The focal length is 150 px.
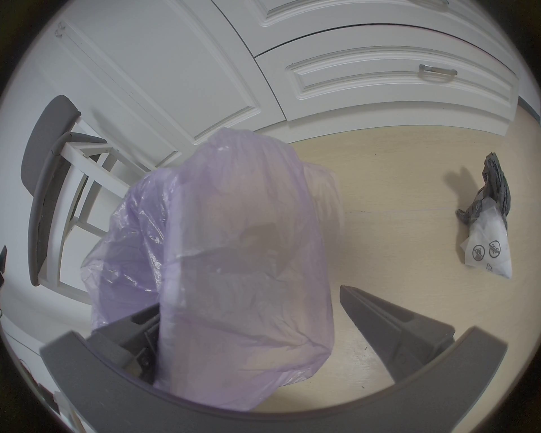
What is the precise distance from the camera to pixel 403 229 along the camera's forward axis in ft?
0.65

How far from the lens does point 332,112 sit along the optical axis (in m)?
0.31

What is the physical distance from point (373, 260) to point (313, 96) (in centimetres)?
37.0

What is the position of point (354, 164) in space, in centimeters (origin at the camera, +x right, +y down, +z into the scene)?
(19.4, -12.0, 30.0)

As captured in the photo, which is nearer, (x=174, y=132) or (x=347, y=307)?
(x=347, y=307)

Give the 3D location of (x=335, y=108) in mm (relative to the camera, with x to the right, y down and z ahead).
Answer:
(159, -266, 291)

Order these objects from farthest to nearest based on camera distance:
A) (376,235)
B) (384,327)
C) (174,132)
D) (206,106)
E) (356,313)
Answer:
(174,132)
(206,106)
(376,235)
(356,313)
(384,327)

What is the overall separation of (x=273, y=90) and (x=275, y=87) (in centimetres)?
1.1

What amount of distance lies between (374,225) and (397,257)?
2.66 inches

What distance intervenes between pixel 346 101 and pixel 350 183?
0.20 metres

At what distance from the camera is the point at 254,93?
29.5 centimetres

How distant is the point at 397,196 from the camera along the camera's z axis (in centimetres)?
22.5

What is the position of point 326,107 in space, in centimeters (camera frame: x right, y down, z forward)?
(13.7, -26.9, 29.5)

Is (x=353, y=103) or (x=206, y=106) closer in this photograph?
(x=353, y=103)

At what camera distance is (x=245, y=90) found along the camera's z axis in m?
0.29

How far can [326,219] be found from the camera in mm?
275

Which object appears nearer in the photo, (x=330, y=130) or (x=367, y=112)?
(x=367, y=112)

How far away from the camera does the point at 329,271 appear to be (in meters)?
0.23

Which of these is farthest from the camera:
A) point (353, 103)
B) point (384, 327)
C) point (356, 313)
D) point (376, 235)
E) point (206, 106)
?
point (206, 106)

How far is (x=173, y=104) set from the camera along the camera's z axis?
32.5cm

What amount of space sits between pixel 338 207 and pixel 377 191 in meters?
0.09

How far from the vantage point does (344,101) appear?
26.9 cm
